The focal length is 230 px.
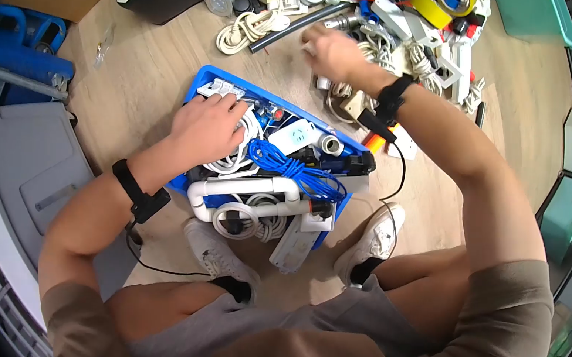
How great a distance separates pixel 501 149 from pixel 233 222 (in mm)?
1035

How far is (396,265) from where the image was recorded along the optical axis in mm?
334

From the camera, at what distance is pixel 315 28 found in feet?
1.144

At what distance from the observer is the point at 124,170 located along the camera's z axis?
0.803 feet

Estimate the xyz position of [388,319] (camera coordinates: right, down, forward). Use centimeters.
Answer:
(14.7, 21.3, 26.4)

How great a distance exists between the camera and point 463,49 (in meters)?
0.382

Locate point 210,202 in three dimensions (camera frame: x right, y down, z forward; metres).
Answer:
(-0.178, 0.058, 0.517)

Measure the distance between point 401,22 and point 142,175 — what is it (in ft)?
1.868

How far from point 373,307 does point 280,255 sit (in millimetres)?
246

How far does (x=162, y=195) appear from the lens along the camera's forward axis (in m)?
0.314

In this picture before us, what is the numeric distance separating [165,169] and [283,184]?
22.0cm

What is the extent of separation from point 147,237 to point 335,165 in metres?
0.600

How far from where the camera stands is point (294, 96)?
0.523 m

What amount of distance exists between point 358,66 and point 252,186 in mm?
306

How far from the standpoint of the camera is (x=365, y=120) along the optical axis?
0.326 m

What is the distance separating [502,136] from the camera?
60.0 centimetres

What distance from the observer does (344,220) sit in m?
0.654

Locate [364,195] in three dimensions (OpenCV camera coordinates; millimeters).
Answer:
(224, 51, 627)
